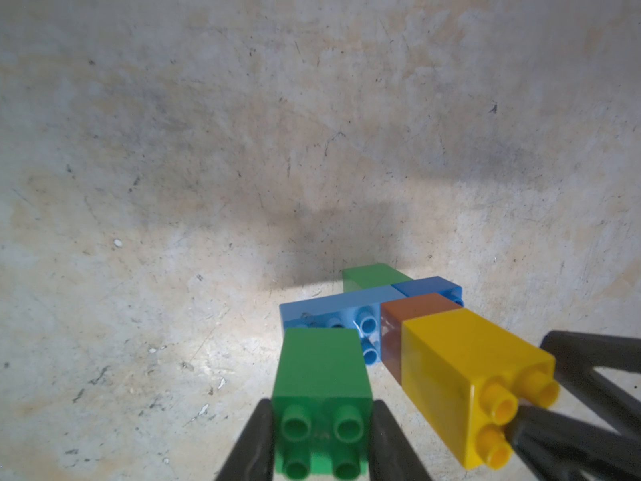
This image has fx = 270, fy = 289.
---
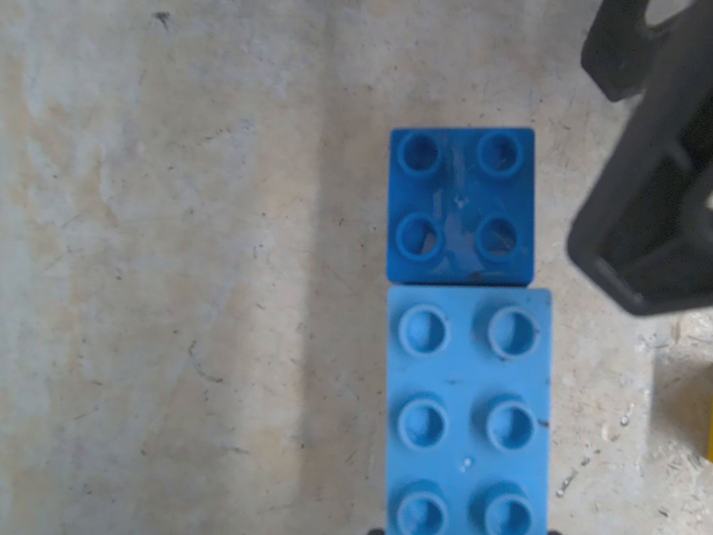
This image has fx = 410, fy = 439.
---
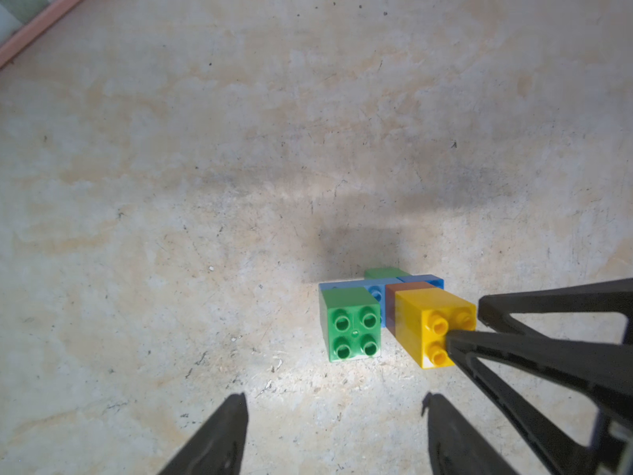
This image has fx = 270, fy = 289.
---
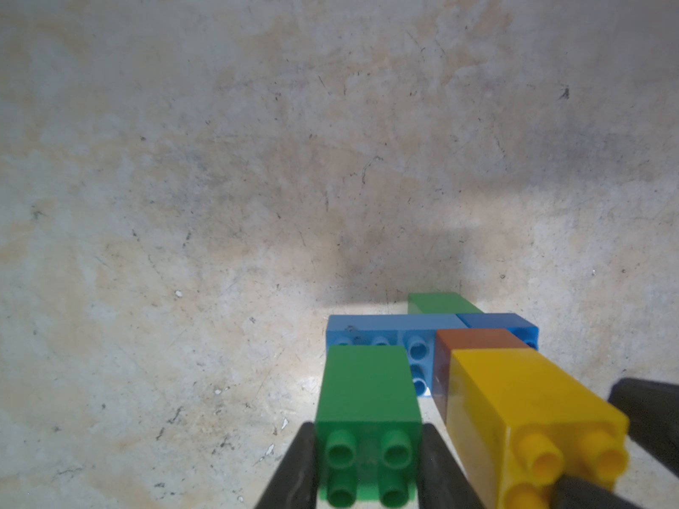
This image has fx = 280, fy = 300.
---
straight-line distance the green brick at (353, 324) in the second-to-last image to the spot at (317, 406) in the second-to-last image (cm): 14.6
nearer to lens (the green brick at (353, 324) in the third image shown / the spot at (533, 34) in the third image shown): green brick at (353, 324) in the third image shown
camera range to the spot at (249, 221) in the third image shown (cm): 24.1
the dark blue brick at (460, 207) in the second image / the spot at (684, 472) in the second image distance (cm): 11.8
